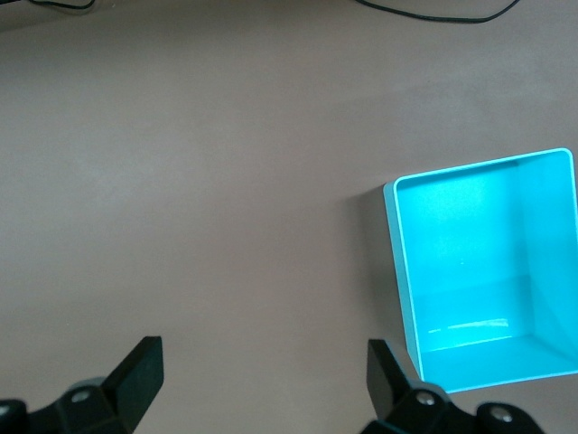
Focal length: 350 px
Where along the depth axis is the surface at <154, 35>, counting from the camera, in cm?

Its depth is about 55.0 centimetres.

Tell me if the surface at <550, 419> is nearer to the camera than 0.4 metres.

No.

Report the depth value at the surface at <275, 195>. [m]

0.576 metres or so.

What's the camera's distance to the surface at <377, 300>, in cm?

Depth: 59.4 centimetres.

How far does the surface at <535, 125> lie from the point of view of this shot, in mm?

Close to 558 millimetres.

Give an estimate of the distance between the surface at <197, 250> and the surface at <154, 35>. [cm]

approx 35.0 centimetres

